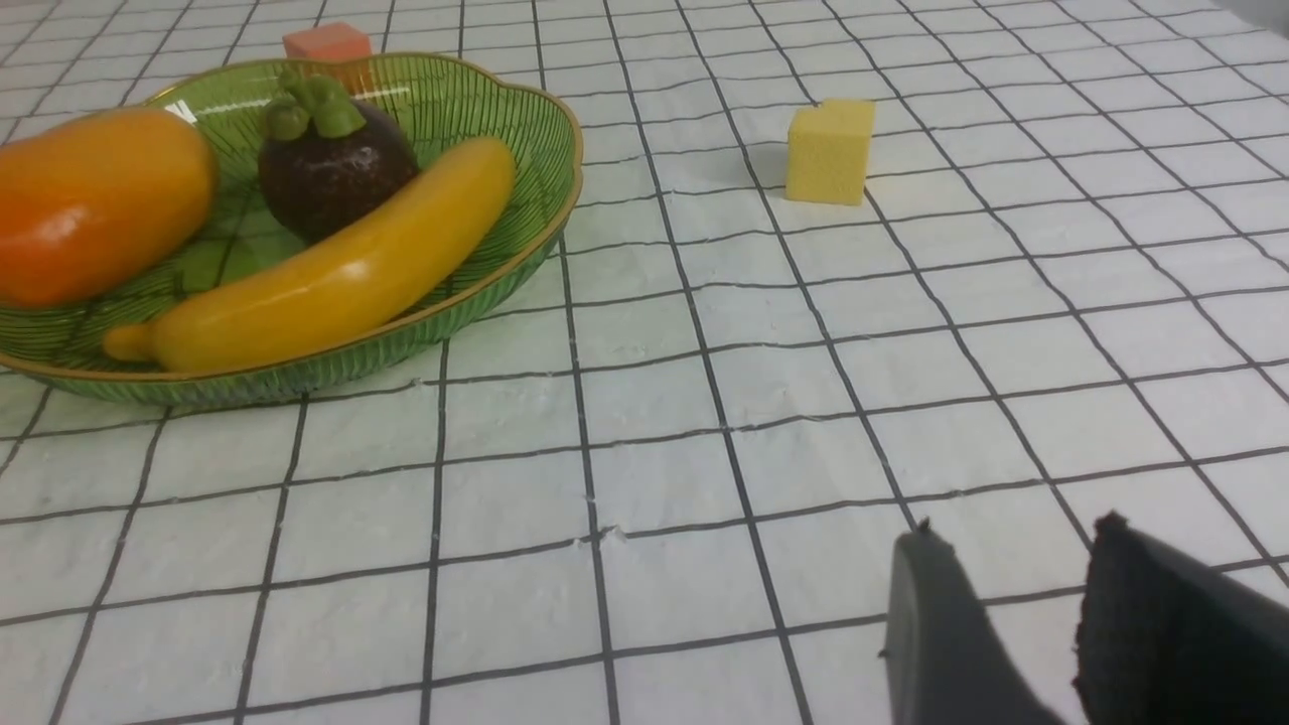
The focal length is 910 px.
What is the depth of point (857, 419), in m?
0.31
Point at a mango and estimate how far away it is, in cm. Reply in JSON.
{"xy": [97, 201], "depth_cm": 34.2}
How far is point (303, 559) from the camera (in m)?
0.27
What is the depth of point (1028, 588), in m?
0.26
